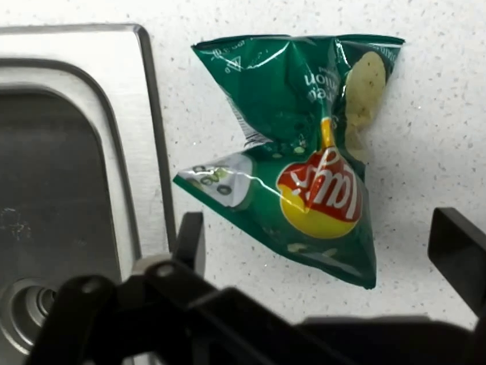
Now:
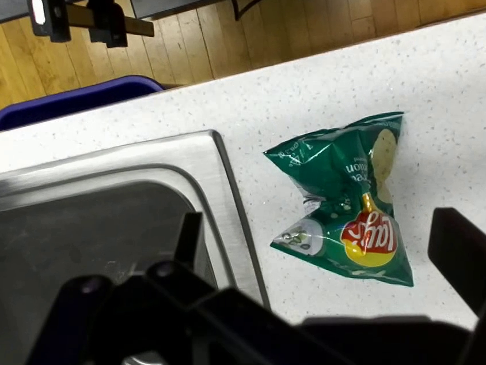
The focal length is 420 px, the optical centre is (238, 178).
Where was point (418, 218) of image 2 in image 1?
[397, 201]
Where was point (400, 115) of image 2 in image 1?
[398, 45]
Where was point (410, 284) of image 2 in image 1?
[370, 284]
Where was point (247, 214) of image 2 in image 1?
[170, 157]
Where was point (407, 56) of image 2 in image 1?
out of view
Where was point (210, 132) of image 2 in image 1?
[135, 28]
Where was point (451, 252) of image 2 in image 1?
on the gripper
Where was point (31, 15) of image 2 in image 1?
out of view
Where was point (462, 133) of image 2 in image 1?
[478, 89]
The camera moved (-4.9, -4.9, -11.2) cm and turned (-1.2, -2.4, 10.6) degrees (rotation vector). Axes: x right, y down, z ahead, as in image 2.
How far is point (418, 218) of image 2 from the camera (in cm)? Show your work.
Same point in image 1: (397, 201)
Lens distortion: small
With the camera's turn undone = (397, 201) rotated by (1.2, 2.4, -10.6) degrees = (418, 161)
Shift in y = 161 − 218 = -57 px
Pixels from centre = 161 − 178 = -17 px
Depth = (focal length × move down − pixels from centre × move ahead) / shift = (420 × (-4.9) − (-17) × (-11.2)) / (-57) = (-2058 − 190.4) / (-57) = -2248.4 / (-57) = 39.4 cm
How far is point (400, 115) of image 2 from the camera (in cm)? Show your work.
Same point in image 1: (398, 45)
Lens distortion: small
With the camera's turn undone = (398, 45) rotated by (1.2, 2.4, -10.6) degrees = (391, 4)
Shift in y = 4 − 115 = -111 px
Pixels from centre = 4 − 178 = -174 px
Depth = (focal length × move down − pixels from centre × move ahead) / shift = (420 × (-4.9) − (-174) × (-11.2)) / (-111) = (-2058 − 1948.8) / (-111) = -4006.8 / (-111) = 36.1 cm
